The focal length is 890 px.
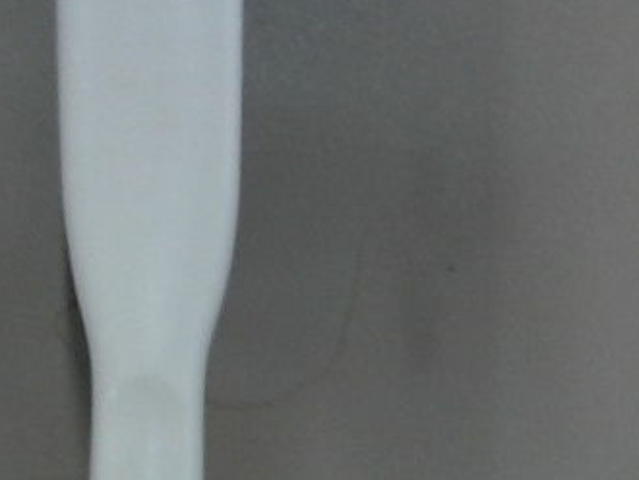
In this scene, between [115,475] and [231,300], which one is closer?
[115,475]

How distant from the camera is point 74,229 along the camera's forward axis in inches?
7.36

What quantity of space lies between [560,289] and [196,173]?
118 millimetres

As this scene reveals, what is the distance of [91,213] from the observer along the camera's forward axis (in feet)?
0.607

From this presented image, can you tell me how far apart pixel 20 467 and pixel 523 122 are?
16.8 centimetres

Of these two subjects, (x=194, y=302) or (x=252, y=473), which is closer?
(x=194, y=302)

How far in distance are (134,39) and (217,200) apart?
0.038 metres

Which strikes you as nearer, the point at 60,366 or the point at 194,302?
the point at 194,302

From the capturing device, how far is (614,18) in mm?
256

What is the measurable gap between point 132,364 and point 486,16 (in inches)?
5.47

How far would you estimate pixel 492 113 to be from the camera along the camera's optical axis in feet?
0.829

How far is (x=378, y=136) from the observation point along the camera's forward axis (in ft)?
0.815

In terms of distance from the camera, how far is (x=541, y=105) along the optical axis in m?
0.254

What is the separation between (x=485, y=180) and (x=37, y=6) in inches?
5.11

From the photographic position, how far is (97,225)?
185 mm

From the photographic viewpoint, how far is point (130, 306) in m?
0.184

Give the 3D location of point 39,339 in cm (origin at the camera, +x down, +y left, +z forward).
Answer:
(2.7, 7.6, 23.7)

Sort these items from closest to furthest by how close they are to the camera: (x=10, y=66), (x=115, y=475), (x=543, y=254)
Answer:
(x=115, y=475), (x=10, y=66), (x=543, y=254)

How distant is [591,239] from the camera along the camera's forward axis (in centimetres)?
25.7

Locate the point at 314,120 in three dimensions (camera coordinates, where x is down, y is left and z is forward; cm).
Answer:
(-3.2, 0.2, 24.6)

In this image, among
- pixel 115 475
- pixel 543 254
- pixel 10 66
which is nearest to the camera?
pixel 115 475

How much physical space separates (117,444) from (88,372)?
0.063 m

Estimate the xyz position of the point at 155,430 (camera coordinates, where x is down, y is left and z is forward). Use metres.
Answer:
(0.040, 0.034, 0.183)
